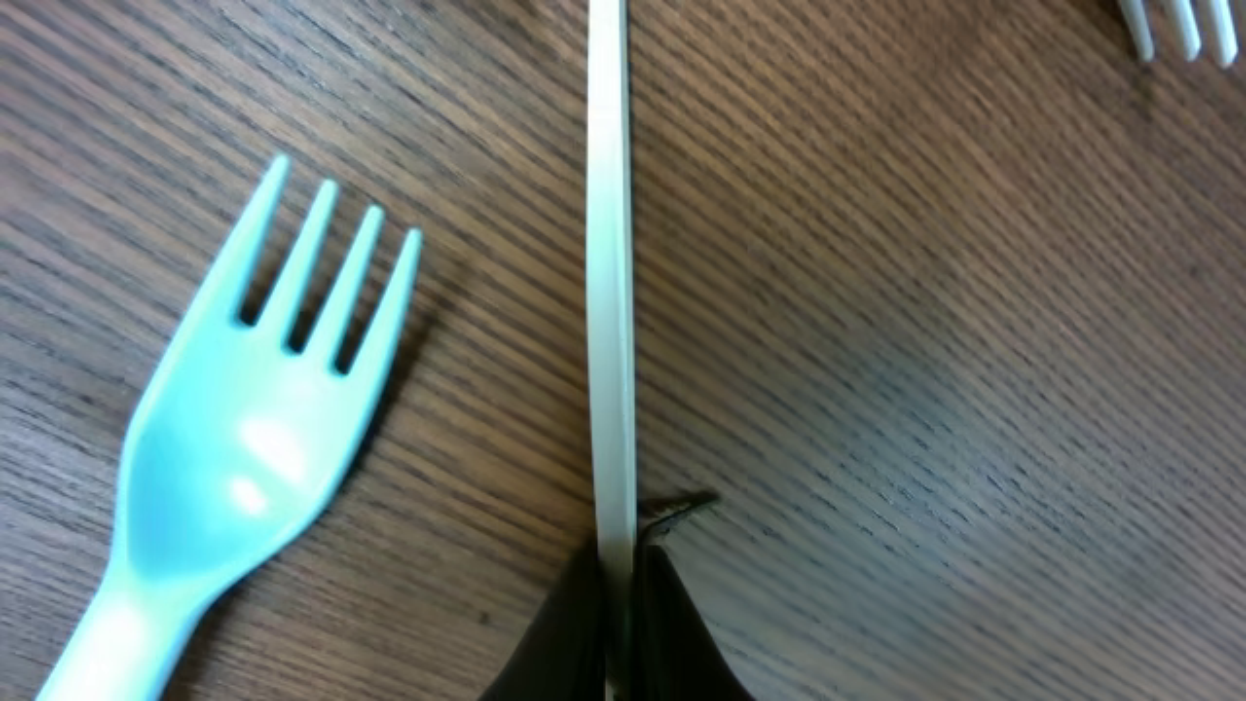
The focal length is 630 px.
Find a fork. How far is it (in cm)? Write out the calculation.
Location: (254, 415)
Opposite edges: (135, 413), (322, 509)
Apparent size = sqrt((322 - 135)**2 + (509 - 413)**2) = 210 px
Actual size ~ 2.5 cm
Depth = focal length * actual size / apparent size = 630 * 2.5 / 210 = 7.5 cm
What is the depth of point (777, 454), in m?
0.097
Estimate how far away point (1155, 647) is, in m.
0.121
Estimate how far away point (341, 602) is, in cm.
9.4
